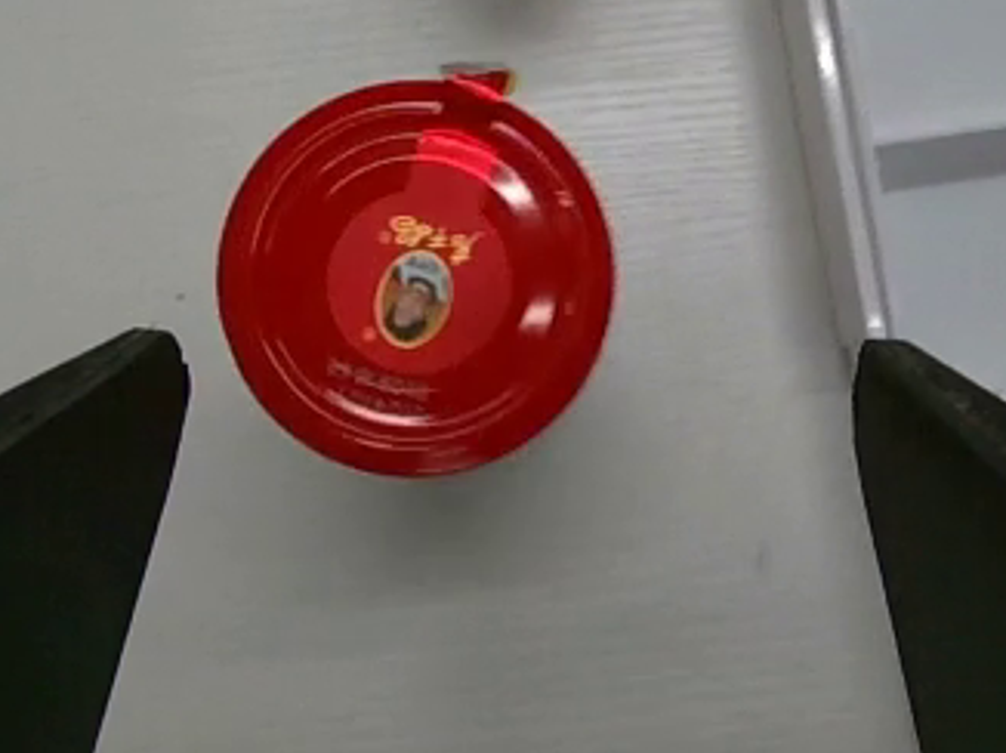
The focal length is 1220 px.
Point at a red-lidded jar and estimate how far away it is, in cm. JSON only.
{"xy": [415, 245], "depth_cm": 19.8}
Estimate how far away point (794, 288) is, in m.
0.336
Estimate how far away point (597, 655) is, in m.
0.320
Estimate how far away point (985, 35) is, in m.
0.340
